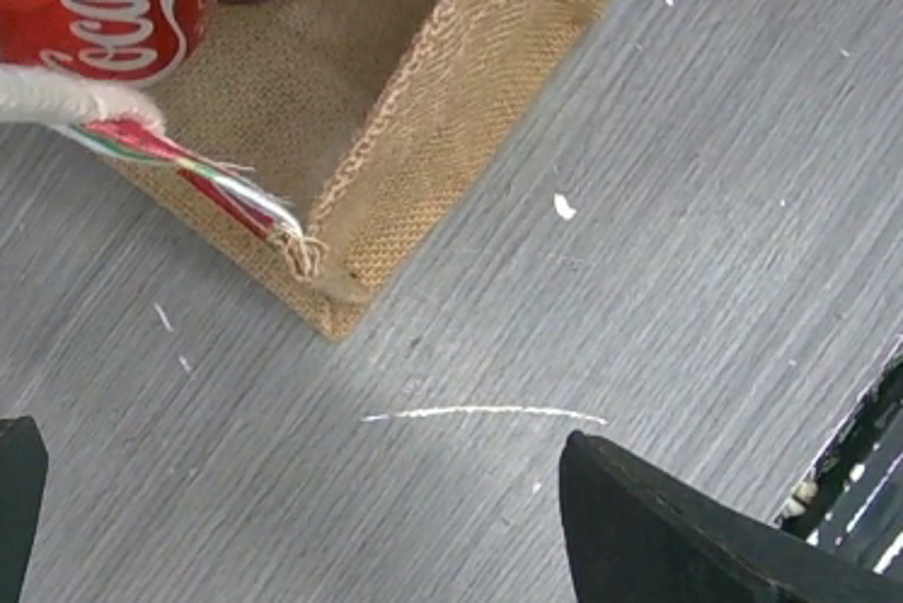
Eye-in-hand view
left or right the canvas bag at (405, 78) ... right
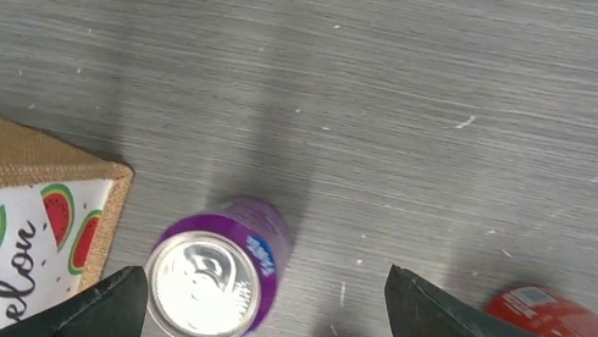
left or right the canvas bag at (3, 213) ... left
